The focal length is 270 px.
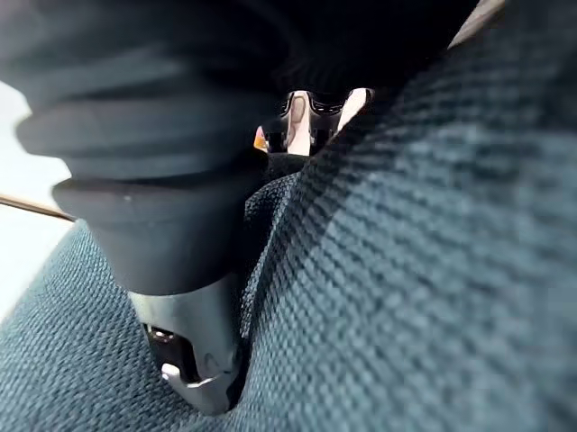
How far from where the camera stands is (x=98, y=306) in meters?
0.08

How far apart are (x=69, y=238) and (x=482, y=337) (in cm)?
13.1

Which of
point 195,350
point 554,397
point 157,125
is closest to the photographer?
point 554,397

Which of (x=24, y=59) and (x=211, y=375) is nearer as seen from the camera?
(x=24, y=59)

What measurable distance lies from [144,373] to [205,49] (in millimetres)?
81

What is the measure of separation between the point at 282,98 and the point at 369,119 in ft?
0.07

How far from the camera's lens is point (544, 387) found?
26 millimetres

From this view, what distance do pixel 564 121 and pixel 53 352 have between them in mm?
116

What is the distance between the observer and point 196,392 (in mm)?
72

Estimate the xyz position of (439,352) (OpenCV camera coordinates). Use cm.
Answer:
(2.1, 1.7, 3.6)

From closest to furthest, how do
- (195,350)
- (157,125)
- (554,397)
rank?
(554,397), (157,125), (195,350)

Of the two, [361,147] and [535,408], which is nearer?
[535,408]

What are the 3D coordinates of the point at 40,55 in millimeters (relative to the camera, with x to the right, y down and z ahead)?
(-38, -27, 42)

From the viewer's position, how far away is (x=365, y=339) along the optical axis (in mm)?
46

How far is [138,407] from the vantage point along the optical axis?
0.235ft

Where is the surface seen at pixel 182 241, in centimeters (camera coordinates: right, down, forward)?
(-2.3, 0.4, 6.3)

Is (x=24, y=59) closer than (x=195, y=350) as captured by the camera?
Yes

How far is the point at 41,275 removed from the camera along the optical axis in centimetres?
9.6

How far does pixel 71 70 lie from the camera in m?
0.04

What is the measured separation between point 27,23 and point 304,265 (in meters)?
0.06

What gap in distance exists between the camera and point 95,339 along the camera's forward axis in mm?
78

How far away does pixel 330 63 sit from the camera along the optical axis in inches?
2.48

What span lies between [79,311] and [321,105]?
0.425ft
